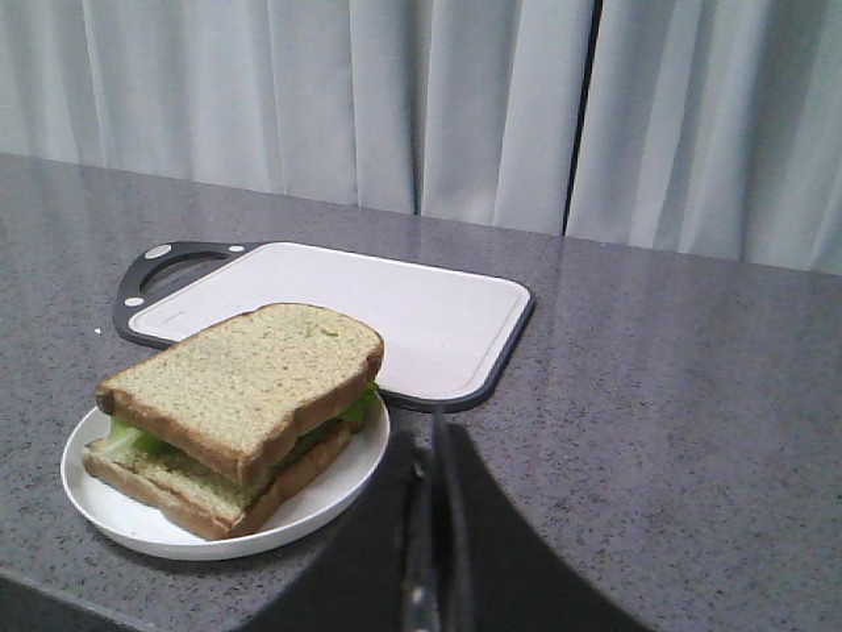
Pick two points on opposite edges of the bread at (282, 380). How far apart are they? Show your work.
Actual span: about 13.8 cm
Edge pixels: (165, 439), (377, 333)
Apparent span = sqrt((377 - 165)^2 + (439 - 333)^2) = 237 px
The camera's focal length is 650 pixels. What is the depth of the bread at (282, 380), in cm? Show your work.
Depth = focal length * actual span / apparent span = 650 * 13.8 / 237 = 37.8 cm
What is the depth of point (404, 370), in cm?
48.5
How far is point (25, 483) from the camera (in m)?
0.371
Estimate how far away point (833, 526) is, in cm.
36.3
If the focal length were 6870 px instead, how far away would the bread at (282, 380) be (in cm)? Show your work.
Depth = focal length * actual span / apparent span = 6870 * 13.8 / 237 = 400.0 cm
